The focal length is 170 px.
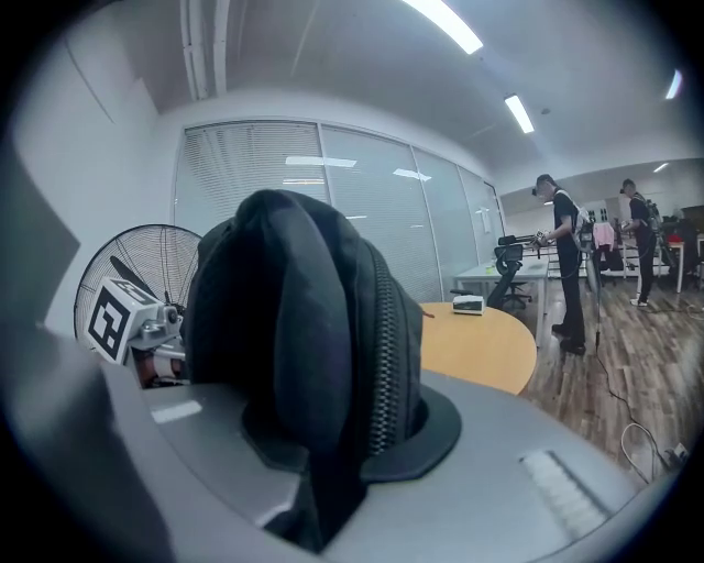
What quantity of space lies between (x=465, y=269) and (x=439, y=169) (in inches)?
56.33

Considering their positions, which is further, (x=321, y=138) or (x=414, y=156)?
(x=414, y=156)

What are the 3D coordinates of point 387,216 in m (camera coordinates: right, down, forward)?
(0.303, -0.561, 1.434)

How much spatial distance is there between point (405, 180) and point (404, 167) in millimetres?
177

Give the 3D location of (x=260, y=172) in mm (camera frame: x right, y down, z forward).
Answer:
(-675, -763, 983)

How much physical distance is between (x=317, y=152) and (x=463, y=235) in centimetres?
210.6

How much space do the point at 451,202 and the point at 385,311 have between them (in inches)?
98.82

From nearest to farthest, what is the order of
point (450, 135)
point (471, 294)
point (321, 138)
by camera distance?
point (321, 138)
point (471, 294)
point (450, 135)

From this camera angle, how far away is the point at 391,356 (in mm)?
83

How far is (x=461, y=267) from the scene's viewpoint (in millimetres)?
2000

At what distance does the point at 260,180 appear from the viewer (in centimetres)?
98.6

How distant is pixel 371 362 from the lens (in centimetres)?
8.2

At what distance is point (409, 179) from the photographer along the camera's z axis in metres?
1.596

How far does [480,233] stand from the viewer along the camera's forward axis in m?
2.371

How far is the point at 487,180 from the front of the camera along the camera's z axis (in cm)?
274.9

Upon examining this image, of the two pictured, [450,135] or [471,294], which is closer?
[471,294]

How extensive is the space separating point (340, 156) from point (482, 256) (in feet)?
8.565

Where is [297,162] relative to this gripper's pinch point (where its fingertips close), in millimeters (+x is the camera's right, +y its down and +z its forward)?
(-431, -951, 992)

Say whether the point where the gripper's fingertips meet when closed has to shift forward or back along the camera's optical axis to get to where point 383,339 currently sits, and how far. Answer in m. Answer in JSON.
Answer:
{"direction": "back", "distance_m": 0.020}

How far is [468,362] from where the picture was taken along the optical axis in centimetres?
45.1

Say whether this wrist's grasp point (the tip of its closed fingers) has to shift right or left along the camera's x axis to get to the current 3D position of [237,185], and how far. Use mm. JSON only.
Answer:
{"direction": "left", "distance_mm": 797}

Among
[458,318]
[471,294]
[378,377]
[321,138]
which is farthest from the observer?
[471,294]

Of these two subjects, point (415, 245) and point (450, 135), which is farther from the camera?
point (450, 135)

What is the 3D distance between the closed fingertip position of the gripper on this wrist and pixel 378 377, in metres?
0.035

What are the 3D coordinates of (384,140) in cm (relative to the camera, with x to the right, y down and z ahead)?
(32.4, -147.8, 146.5)

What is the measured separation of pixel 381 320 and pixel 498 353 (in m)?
0.623

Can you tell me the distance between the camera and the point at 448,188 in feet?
6.421
